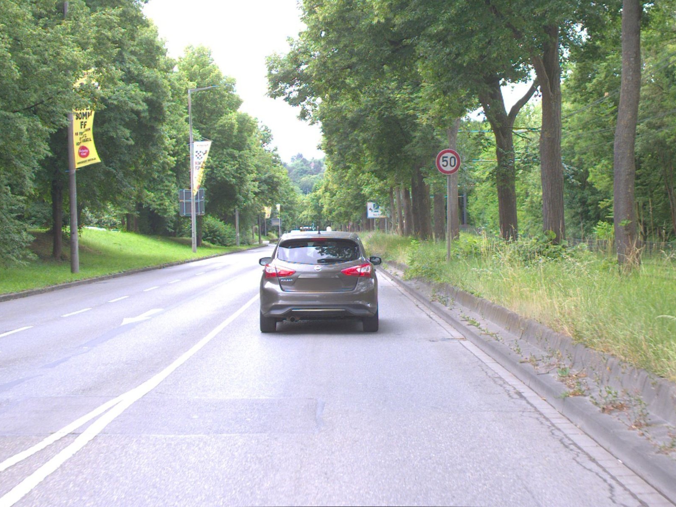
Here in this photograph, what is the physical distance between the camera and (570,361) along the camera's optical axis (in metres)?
13.3

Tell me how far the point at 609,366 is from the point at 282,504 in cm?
515

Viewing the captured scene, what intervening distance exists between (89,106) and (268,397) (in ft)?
108

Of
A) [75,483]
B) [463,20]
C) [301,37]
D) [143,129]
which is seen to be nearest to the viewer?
[75,483]

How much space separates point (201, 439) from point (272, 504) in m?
2.69

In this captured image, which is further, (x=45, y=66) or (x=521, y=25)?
(x=45, y=66)

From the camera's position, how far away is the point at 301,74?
38.8m

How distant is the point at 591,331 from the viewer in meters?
14.0

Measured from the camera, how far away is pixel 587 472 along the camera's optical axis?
9.27 meters

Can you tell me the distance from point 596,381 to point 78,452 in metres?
5.14

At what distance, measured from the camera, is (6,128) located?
4179cm

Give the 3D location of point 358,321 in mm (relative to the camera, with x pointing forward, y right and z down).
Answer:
(21244, 304, 987)

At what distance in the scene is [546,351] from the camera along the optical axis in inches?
643

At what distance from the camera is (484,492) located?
8529 millimetres

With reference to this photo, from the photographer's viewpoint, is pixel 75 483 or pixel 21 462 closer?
pixel 75 483

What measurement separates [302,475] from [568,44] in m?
21.1

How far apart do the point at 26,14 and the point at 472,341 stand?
25.4m

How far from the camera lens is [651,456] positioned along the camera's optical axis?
903cm

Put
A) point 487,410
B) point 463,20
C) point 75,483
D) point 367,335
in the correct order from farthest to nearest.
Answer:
point 463,20
point 367,335
point 487,410
point 75,483

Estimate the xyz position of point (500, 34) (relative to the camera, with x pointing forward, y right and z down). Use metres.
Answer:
(26.97, 3.03, -4.07)

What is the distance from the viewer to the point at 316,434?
11.1 meters

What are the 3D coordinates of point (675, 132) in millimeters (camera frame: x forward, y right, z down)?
(72207, 16894, -5996)

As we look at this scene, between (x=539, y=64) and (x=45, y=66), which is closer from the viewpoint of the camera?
(x=539, y=64)
